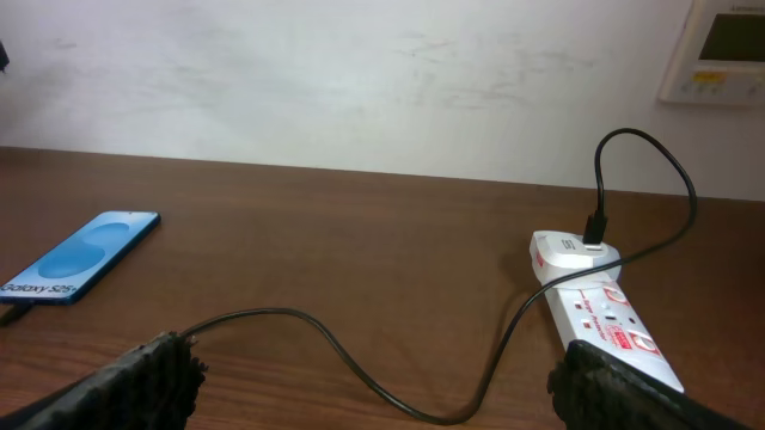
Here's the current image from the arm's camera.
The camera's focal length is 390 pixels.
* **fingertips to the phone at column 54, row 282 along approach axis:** 22.3 centimetres
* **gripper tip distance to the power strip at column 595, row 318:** 28.9 centimetres
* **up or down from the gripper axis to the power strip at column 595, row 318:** down
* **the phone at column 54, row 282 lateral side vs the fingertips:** left
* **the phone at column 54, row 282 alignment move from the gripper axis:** left: 30.2 centimetres, down: 13.4 centimetres
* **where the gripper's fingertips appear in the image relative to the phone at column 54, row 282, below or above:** below
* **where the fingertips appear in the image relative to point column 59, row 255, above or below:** below
